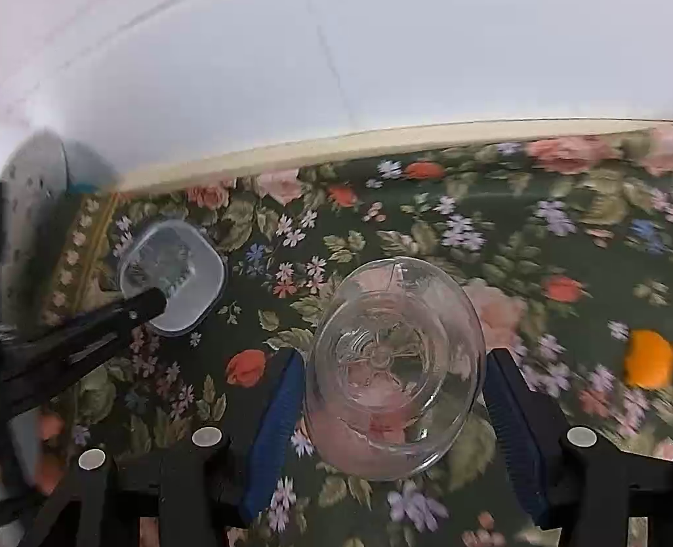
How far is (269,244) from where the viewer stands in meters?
0.28

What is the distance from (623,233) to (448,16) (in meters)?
0.18

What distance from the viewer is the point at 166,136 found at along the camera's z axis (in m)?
0.36

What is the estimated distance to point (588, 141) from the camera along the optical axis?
0.758 ft

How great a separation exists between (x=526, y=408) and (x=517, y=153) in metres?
0.22

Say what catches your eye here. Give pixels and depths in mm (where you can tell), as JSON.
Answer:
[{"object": "white tiled wall", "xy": [401, 23], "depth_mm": 238}, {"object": "tub", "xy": [175, 279]}, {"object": "clear plastic cup", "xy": [395, 364]}, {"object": "small orange scrap", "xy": [651, 357], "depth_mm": 160}]

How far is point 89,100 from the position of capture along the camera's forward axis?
1.056 ft

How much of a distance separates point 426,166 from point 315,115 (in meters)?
0.11

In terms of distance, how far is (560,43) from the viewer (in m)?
0.22

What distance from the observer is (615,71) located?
0.22 meters

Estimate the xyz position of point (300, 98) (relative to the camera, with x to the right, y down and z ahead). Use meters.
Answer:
(-0.032, -0.143, 0.309)

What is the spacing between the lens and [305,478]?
194 mm

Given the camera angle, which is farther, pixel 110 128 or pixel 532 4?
pixel 110 128

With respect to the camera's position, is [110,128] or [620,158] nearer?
[620,158]

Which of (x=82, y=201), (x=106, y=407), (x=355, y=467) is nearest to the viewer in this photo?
(x=355, y=467)

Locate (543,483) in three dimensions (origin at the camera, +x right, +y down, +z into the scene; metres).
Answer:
(0.038, 0.041, 0.062)

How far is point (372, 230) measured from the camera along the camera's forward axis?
261 millimetres

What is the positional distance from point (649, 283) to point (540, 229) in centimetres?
7.6
